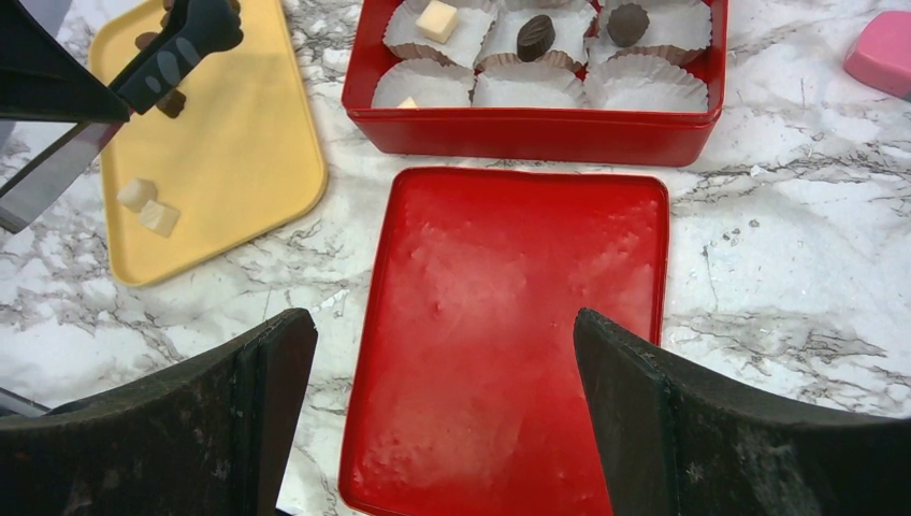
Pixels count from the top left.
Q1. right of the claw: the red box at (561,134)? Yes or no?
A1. yes

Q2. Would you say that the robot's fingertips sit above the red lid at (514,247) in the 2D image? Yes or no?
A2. No.

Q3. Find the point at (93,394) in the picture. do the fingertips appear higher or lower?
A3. The fingertips are higher in the picture.

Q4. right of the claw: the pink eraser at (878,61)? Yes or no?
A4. yes

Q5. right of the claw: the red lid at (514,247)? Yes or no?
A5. yes

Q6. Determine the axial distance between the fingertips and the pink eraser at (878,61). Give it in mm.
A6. It's 198 millimetres.

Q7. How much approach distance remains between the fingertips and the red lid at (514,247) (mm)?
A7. Close to 142 millimetres.

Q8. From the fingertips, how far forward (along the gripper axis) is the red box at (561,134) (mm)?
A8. Looks like 178 millimetres.

